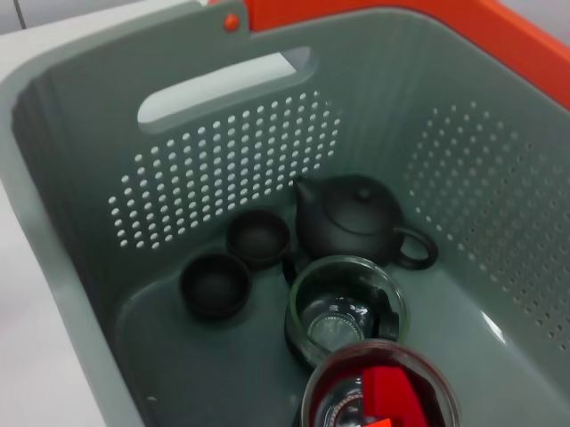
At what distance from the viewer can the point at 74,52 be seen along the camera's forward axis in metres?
0.233

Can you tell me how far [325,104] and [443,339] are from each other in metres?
0.182

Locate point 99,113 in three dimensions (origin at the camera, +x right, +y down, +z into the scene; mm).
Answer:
(-90, -49, 256)

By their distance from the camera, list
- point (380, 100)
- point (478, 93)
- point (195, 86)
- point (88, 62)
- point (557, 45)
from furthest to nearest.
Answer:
point (195, 86) > point (380, 100) > point (478, 93) > point (557, 45) > point (88, 62)

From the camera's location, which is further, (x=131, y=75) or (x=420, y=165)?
(x=420, y=165)

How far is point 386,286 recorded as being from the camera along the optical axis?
13.93 inches

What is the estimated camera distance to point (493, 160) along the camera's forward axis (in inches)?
13.19

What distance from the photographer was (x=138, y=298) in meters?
0.372

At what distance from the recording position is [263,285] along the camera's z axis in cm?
38.4

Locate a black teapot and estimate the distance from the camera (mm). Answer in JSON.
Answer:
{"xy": [351, 217], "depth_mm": 372}

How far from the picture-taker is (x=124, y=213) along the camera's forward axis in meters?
0.312

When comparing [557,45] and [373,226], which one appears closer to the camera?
[557,45]

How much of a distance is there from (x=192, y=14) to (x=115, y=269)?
168 millimetres

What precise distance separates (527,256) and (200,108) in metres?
0.221

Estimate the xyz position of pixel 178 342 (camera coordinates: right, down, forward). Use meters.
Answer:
(-0.074, 0.083, 0.358)

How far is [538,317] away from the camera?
1.163 feet

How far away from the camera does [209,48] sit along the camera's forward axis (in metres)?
0.275

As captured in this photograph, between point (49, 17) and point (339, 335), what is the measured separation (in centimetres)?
44.1
